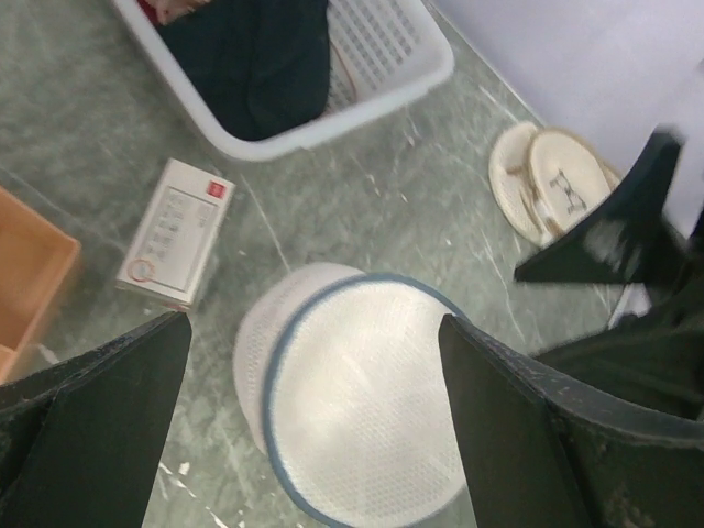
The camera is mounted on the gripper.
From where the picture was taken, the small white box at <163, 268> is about 35.2 centimeters away.
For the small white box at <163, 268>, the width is 5.5 centimeters.
